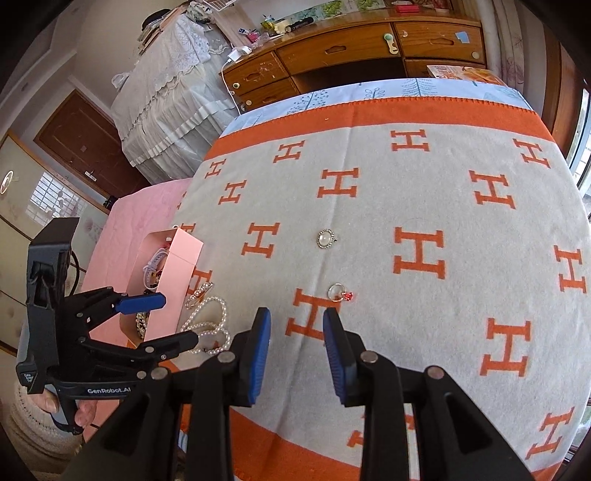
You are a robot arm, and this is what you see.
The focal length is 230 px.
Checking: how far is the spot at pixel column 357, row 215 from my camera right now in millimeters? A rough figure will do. 216 mm
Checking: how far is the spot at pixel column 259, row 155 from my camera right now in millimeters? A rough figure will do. 346 mm
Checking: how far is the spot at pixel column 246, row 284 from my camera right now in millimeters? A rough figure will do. 243 mm
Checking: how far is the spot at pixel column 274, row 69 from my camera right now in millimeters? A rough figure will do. 747 mm
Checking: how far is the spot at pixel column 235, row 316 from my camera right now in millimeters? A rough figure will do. 232 mm
